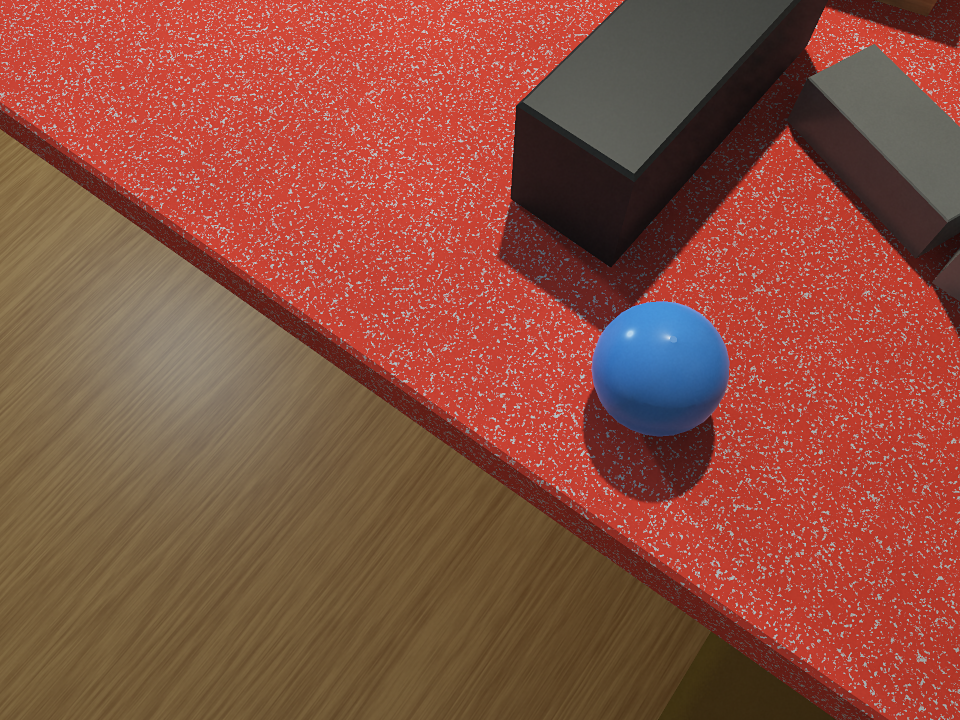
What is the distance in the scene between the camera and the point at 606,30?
0.293 meters

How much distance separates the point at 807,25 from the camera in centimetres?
33.6

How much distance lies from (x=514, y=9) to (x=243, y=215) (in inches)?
5.75

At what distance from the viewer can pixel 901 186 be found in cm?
30.8

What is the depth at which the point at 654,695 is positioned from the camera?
1124 mm

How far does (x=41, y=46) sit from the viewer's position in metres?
0.360

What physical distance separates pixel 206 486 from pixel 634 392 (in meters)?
1.080

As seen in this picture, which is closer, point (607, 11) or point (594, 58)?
point (594, 58)

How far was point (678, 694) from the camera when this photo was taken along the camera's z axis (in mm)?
1086

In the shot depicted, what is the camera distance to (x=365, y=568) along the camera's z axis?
1189 mm

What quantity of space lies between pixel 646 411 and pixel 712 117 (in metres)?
0.110

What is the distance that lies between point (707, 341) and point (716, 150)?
0.112 meters

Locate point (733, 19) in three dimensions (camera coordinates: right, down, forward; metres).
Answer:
(0.085, -0.115, 0.295)

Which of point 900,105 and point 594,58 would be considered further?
point 900,105

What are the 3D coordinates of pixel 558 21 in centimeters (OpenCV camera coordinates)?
(3.3, -14.2, 36.7)

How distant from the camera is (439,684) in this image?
1.128 metres

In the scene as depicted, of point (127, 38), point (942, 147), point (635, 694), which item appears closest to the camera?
point (942, 147)

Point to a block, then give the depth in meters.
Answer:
(886, 145), 0.310 meters
